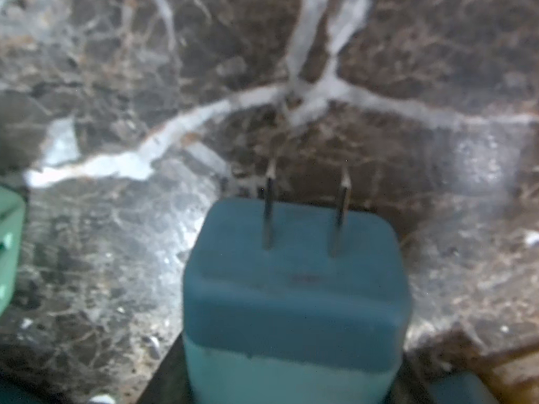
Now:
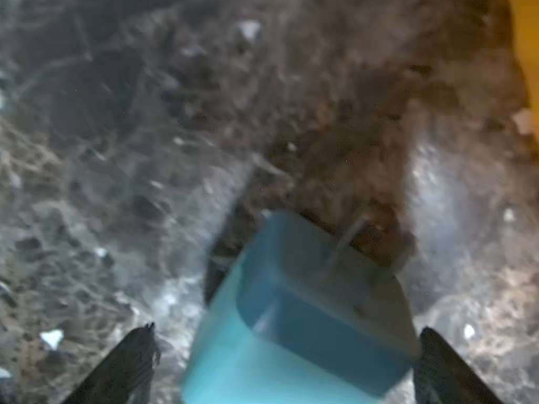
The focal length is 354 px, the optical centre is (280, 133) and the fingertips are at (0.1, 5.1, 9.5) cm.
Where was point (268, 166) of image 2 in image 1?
[473, 335]
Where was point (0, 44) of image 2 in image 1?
[285, 164]
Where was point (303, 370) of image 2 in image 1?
out of view
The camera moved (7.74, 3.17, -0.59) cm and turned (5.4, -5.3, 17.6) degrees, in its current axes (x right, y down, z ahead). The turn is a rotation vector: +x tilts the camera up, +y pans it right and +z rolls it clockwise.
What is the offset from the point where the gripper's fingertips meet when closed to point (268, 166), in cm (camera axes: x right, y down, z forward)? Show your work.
Same point in image 1: (473, 335)
Lens distortion: small
Corrected for the turn = (473, 335) rotated by (-5.4, 5.3, -17.6) degrees = (595, 313)
Disparity in x = 595 - 268 = 327 px
Pixels from centre = 595 - 280 = 315 px
Depth = (focal length × move right - pixels from centre × move ahead) / disparity = (354 × 7.74 - 315 × (-0.59)) / 327 = (2739.96 - (-185.85)) / 327 = 2925.81 / 327 = 8.9 cm
Right of the camera = (x - centre x) × depth / focal length = (268 - 280) × 8.9 / 354 = -0.3 cm
Down from the camera = (y - centre y) × depth / focal length = (166 - 133) × 8.9 / 354 = 0.8 cm
Offset = (right, down, depth) - fingertips = (-0.3, 0.8, 8.9) - (0.1, 5.1, 9.5) = (-0.4, -4.3, -0.6) cm
Would the fingertips close on that exact spot? no
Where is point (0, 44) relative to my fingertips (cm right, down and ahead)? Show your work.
Same point in image 1: (285, 164)
Lens distortion: small
Corrected for the turn = (285, 164) rotated by (-5.4, 5.3, -17.6) degrees = (332, 190)
Disparity in x = 332 - 0 = 332 px
Pixels from centre = 332 - 280 = 52 px
Depth = (focal length × move right - pixels from centre × move ahead) / disparity = (354 × 7.74 - 52 × (-0.59)) / 332 = (2739.96 - (-30.68)) / 332 = 2770.64 / 332 = 8.3 cm
Right of the camera = (x - centre x) × depth / focal length = (0 - 280) × 8.3 / 354 = -6.6 cm
Down from the camera = (y - centre y) × depth / focal length = (44 - 133) × 8.3 / 354 = -2.1 cm
Offset = (right, down, depth) - fingertips = (-6.6, -2.1, 8.3) - (0.1, 5.1, 9.5) = (-6.7, -7.2, -1.2) cm
Would the fingertips close on that exact spot? no
